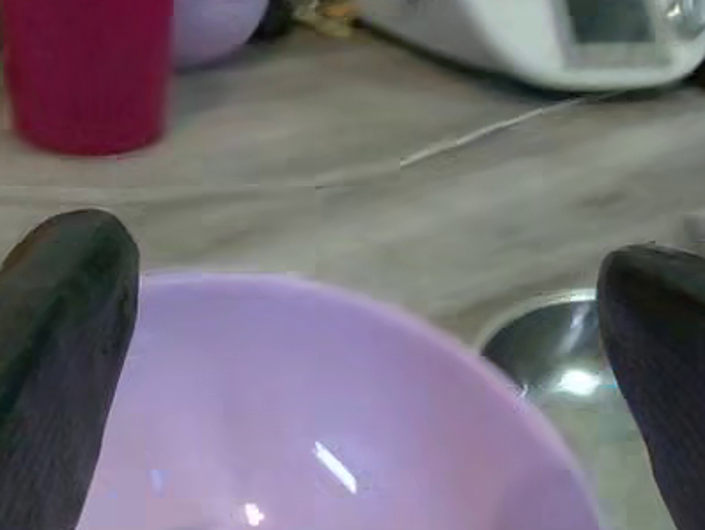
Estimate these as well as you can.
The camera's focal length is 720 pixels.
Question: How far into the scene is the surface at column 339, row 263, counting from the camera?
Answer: Roughly 326 mm.

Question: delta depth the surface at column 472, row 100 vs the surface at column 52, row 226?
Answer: Roughly 460 mm.

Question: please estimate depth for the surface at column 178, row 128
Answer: Roughly 422 mm.

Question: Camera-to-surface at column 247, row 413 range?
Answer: Roughly 192 mm.

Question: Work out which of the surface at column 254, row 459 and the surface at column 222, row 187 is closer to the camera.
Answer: The surface at column 254, row 459.

